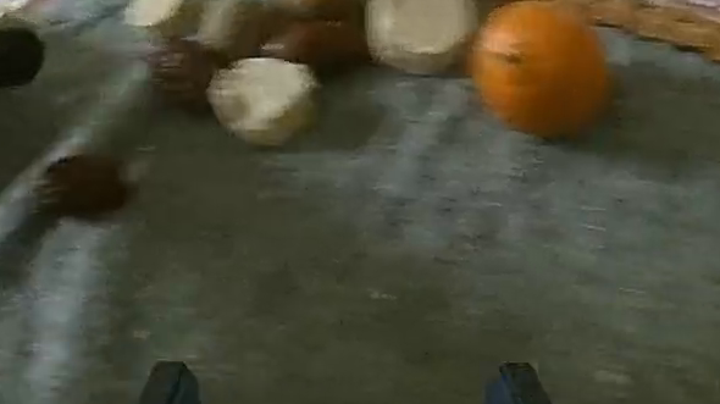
hey, quick one: which side does the small orange located at (537,56) need to scoot toward to be centred horizontally in the picture?
Answer:
left
In the robot's view, is the small orange located at (537,56) wider than 8 cm?
Answer:
no
